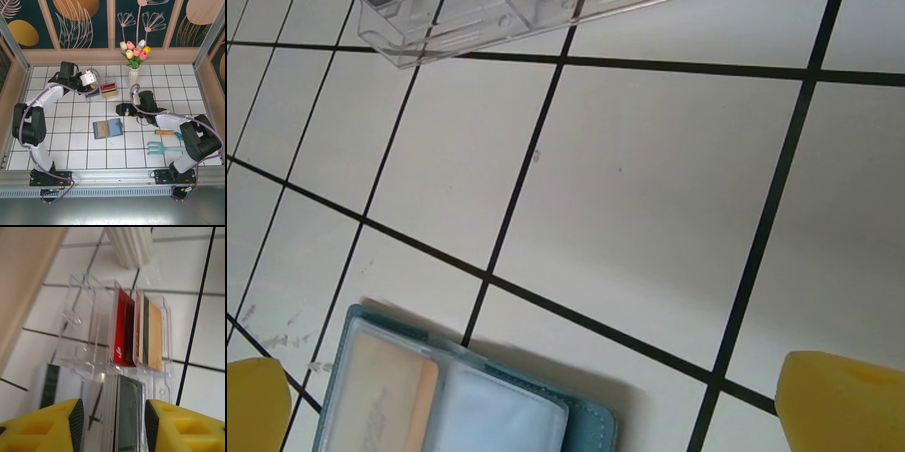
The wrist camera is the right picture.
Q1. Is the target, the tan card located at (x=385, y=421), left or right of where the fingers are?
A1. left

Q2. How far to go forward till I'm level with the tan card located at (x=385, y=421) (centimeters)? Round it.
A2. About 8 centimeters, forward only.

